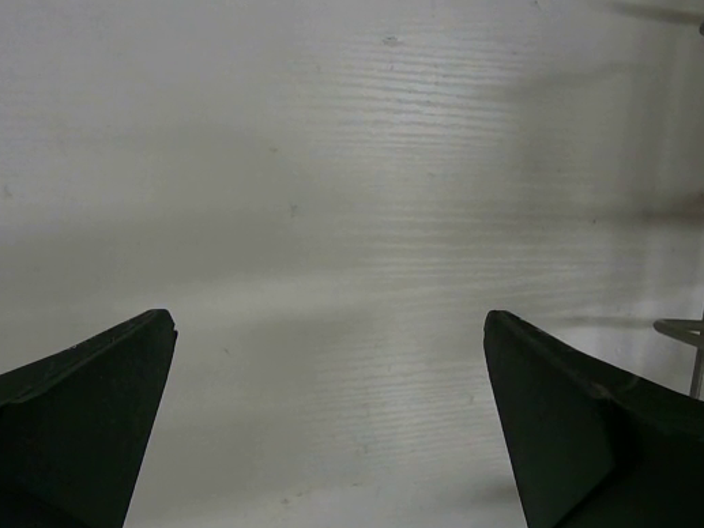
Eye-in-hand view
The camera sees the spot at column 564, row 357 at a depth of 4.1 inches.
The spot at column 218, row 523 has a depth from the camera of 8.8 inches.
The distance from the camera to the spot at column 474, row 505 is 9.5 inches.
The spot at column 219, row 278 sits 8.2 inches from the camera.
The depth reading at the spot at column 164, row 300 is 8.2 inches.
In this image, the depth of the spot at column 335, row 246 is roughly 8.4 inches.
